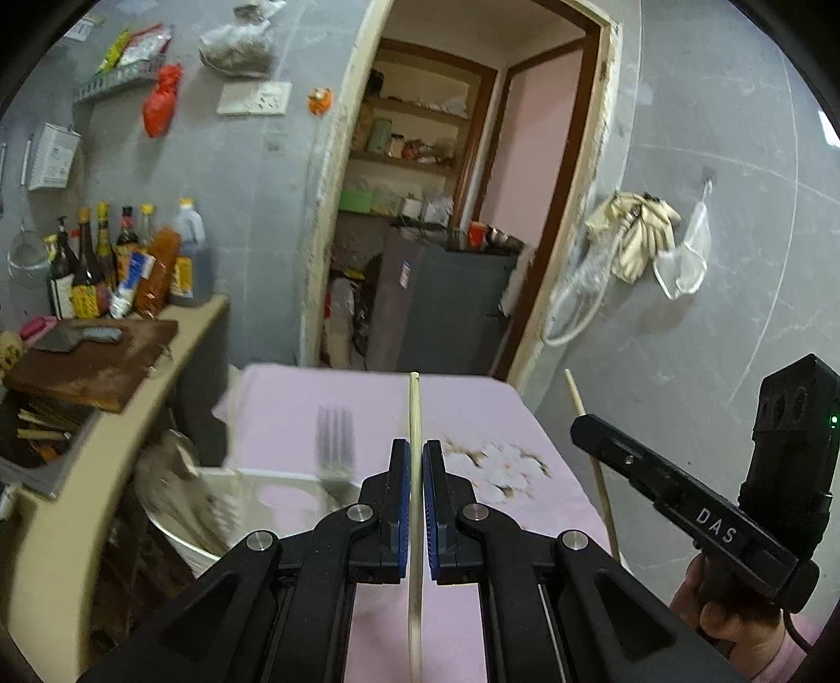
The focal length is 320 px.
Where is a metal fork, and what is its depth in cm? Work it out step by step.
Pixel: (336, 442)
Opposite edges: (317, 457), (354, 455)
Apparent span = sqrt((354 - 317)**2 + (457 - 455)**2) = 37 px
True span ~ 4.7 cm
Distance = focal length * true span / apparent span = 320 * 4.7 / 37 = 40.6 cm
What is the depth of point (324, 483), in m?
0.212
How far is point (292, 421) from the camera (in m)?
0.411
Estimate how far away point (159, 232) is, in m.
0.531
